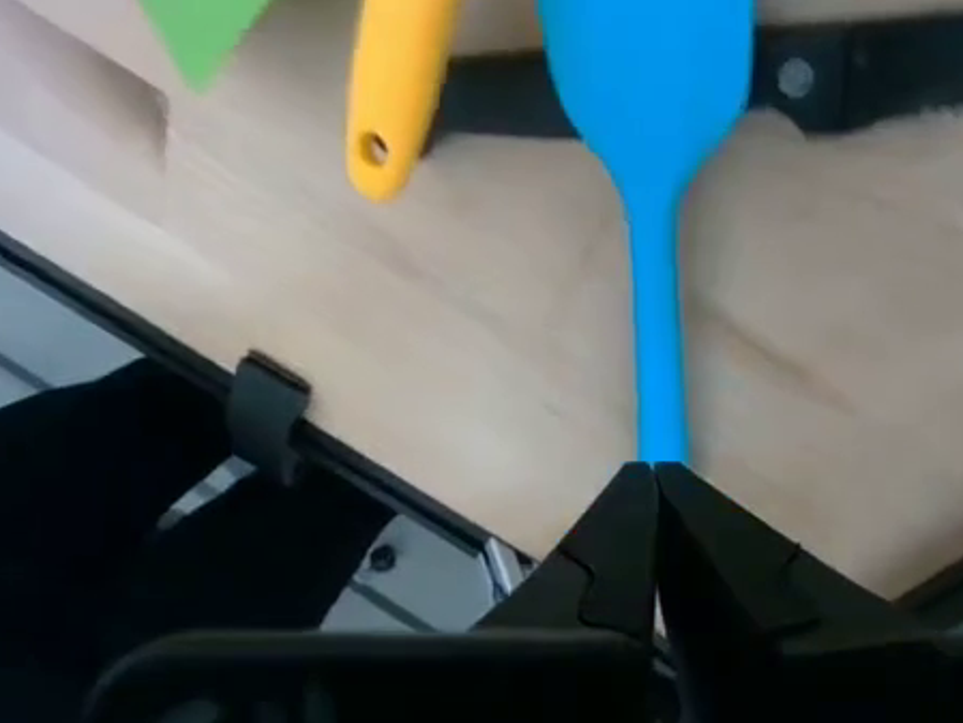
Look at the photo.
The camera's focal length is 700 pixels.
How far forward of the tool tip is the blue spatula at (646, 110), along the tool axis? About 39 millimetres
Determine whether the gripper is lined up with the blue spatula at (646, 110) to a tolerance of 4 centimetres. No
